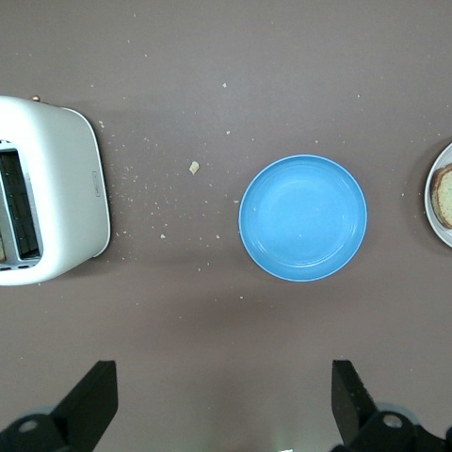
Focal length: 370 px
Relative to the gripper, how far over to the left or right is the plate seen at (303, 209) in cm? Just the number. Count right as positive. 9.6
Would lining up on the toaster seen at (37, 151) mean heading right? No.
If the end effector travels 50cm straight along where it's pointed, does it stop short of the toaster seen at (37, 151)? No.
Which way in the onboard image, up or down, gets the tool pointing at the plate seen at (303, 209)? up
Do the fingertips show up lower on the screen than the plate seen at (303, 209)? Yes.
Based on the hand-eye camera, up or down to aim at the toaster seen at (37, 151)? up
